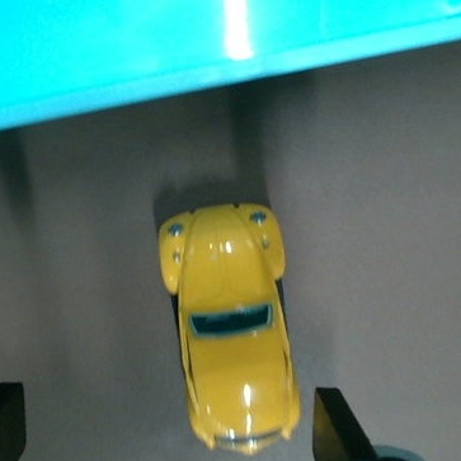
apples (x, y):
no apples in this image
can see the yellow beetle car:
YES
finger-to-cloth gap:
not in view
